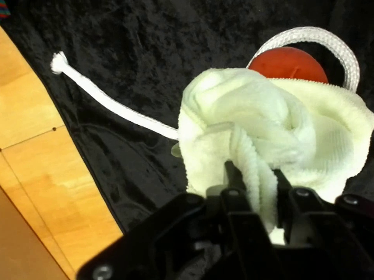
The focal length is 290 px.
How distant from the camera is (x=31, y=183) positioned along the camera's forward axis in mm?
436

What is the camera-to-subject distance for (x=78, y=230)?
44.4 centimetres

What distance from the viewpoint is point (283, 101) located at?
171 mm

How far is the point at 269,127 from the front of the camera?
0.525ft

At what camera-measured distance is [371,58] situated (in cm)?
27.7

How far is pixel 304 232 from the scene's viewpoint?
0.337 feet

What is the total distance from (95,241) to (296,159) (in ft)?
1.243

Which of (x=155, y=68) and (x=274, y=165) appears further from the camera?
(x=155, y=68)

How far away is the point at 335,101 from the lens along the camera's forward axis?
7.18 inches

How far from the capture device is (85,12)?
332 millimetres

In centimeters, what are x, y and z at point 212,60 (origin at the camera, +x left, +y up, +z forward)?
(-2.9, 8.7, 31.4)

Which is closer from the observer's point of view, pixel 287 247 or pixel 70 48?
pixel 287 247

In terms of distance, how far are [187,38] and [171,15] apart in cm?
2.8

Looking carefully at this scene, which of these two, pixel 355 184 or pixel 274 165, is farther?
pixel 355 184

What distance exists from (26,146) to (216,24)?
0.313 meters

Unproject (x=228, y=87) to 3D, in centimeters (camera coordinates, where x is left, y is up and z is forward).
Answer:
(-2.6, 3.3, 17.8)

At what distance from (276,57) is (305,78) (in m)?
0.031

